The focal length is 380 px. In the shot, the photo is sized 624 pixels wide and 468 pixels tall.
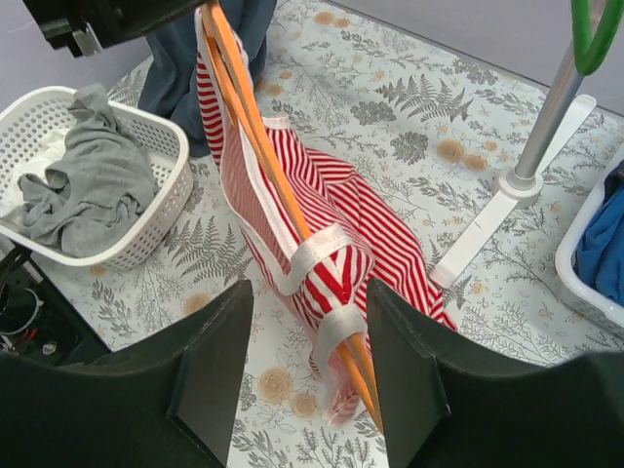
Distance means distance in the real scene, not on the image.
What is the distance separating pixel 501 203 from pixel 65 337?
1.999 feet

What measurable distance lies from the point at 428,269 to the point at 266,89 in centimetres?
42.1

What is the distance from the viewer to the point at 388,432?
0.10 metres

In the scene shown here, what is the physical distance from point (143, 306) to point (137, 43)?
0.54 meters

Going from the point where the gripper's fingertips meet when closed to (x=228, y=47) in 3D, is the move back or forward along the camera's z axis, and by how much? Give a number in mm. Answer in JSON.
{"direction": "forward", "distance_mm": 34}

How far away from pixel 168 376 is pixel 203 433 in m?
0.03

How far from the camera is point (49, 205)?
1.655 feet

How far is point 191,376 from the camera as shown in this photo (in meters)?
0.07

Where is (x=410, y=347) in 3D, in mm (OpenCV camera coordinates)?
(21, 23, 82)

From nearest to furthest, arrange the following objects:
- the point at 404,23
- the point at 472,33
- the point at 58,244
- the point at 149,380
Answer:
the point at 149,380 → the point at 58,244 → the point at 472,33 → the point at 404,23

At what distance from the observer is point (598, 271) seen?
1.221 feet

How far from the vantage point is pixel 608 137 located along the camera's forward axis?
544 millimetres

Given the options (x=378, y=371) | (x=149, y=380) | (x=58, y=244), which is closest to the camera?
(x=149, y=380)

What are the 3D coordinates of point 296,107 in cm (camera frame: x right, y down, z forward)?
(-2.6, -22.0, 64.4)

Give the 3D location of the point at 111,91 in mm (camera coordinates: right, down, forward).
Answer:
(-384, -282, 726)

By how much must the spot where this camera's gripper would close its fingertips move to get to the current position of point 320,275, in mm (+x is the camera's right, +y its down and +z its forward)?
(5, -2, 26)

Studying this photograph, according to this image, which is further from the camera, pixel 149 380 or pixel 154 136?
pixel 154 136

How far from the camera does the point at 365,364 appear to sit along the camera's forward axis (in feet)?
0.58

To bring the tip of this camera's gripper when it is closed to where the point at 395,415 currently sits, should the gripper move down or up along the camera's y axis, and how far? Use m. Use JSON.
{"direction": "down", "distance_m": 0.025}

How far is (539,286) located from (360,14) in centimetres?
59.1

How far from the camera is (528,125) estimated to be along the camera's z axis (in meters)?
0.57

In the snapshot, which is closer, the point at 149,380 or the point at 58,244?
the point at 149,380

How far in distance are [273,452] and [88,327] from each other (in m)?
0.31

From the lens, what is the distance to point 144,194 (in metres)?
0.54

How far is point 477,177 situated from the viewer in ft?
1.78

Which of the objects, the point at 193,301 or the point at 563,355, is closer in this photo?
the point at 563,355

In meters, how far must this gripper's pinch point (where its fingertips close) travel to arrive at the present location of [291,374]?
0.34
